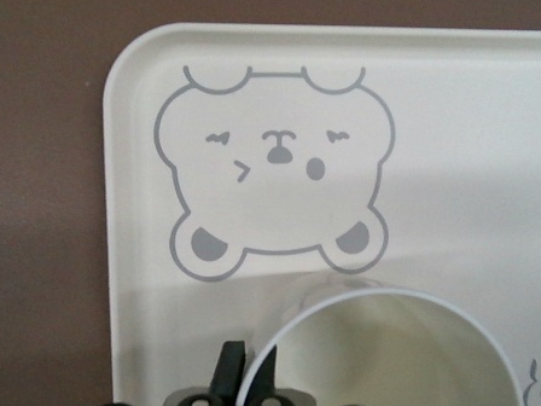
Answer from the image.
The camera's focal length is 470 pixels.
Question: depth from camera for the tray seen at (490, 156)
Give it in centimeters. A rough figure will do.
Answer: 21

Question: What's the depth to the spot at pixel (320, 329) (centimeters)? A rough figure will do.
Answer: 20

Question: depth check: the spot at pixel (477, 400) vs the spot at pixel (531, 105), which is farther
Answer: spot at pixel (531, 105)

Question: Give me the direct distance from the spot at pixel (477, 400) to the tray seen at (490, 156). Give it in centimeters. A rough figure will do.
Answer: 11

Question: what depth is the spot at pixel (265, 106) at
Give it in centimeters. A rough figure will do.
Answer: 20

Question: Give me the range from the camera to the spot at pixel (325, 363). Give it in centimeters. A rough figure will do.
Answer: 20

